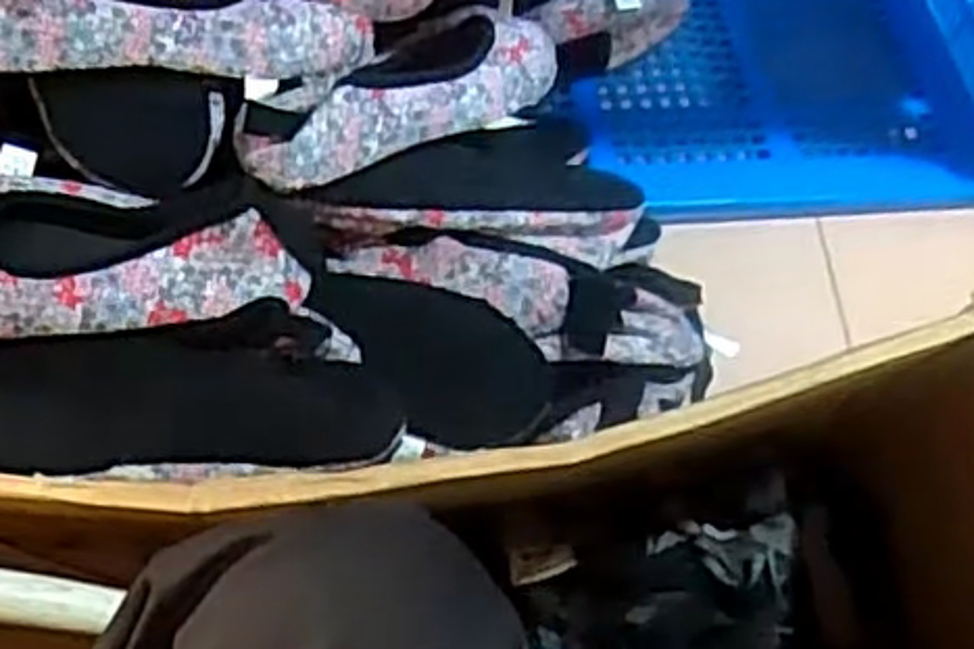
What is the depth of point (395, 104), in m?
0.760
